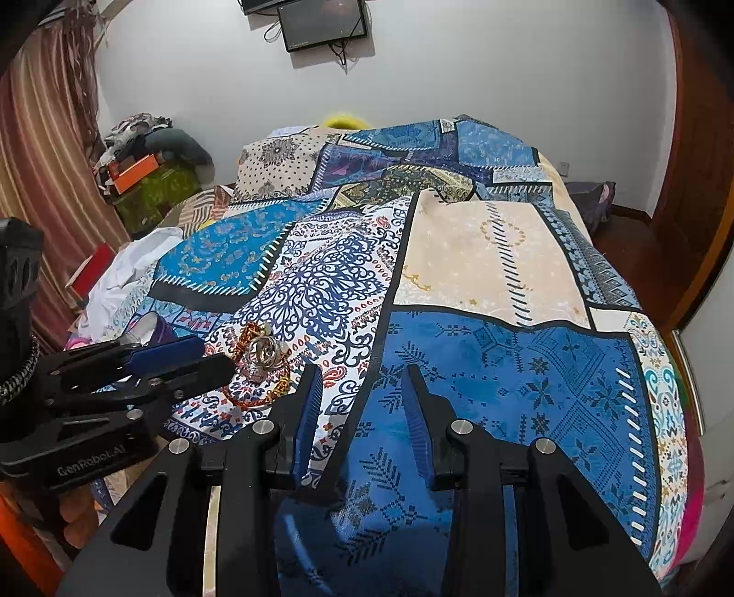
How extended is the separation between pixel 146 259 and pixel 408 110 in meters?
1.334

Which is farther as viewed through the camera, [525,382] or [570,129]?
[570,129]

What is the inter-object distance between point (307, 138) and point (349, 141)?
11.1 cm

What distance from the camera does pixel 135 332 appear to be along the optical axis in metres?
0.249

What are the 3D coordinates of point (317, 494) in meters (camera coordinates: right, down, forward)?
(-0.017, 0.079, 0.098)

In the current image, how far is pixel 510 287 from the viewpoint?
0.714ft

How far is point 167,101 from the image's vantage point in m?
1.140

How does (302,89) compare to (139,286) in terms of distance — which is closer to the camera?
(139,286)

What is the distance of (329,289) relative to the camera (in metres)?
0.219

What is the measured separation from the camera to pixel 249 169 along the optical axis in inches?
24.50

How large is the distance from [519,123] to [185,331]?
63.87 inches

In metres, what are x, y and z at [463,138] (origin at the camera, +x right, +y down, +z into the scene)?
(0.269, -0.420, 0.598)

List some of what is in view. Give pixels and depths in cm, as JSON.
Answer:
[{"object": "jewelry", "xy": [259, 363], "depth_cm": 18.6}]

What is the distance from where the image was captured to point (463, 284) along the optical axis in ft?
0.728

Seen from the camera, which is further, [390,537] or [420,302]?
[420,302]

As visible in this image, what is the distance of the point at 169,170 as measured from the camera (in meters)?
1.272

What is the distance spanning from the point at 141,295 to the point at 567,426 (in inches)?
20.87

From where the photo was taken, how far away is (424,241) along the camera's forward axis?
261 millimetres
